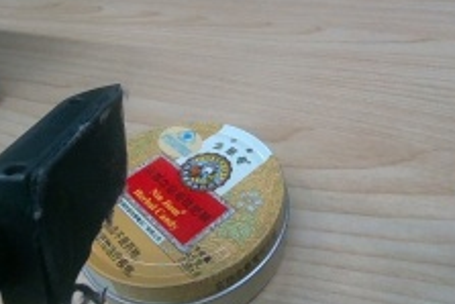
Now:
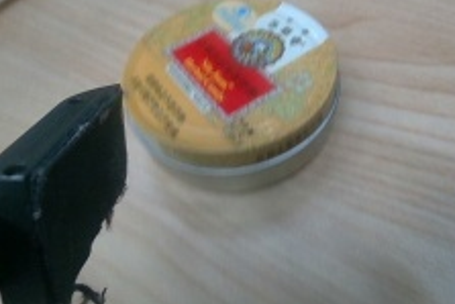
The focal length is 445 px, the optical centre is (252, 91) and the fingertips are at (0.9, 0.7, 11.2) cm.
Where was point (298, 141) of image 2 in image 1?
[256, 262]
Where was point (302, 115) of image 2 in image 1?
[257, 234]
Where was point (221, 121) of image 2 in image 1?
[176, 251]
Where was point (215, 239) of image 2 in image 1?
out of view
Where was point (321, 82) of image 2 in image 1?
[271, 198]
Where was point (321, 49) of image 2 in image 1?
[266, 166]
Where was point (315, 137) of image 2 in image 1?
[272, 255]
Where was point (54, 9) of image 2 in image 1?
out of view
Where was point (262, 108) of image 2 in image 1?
[216, 233]
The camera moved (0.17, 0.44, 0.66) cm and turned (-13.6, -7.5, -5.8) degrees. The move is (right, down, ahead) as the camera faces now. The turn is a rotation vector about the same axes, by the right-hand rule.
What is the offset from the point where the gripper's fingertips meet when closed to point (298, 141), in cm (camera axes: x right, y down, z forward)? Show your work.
Same point in image 1: (256, 262)
Lens distortion: small, but the shift is too small to rely on once the turn is undone
Depth by eye ≈ 12.9 cm
Right of the camera = (x - centre x) * depth / focal length = (298 - 252) * 12.9 / 445 = 1.3 cm
Down from the camera = (y - centre y) * depth / focal length = (141 - 91) * 12.9 / 445 = 1.4 cm
Offset = (right, down, depth) - fingertips = (1.3, 1.4, 12.9) - (0.9, 0.7, 11.2) = (0.4, 0.7, 1.7) cm
Between the fingers? maybe
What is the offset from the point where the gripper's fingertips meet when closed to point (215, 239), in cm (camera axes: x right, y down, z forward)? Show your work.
Same point in image 1: out of view, so can't triangulate
Depth by eye ≈ 12.9 cm
Right of the camera = (x - centre x) * depth / focal length = (215 - 252) * 12.9 / 445 = -1.1 cm
Down from the camera = (y - centre y) * depth / focal length = (239 - 91) * 12.9 / 445 = 4.3 cm
Offset = (right, down, depth) - fingertips = (-1.1, 4.3, 12.9) - (0.9, 0.7, 11.2) = (-2.0, 3.6, 1.7) cm
Between the fingers? no
